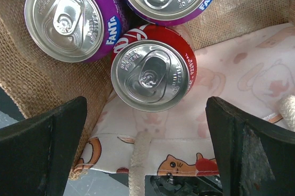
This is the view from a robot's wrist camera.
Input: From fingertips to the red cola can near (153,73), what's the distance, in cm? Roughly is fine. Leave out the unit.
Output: 2
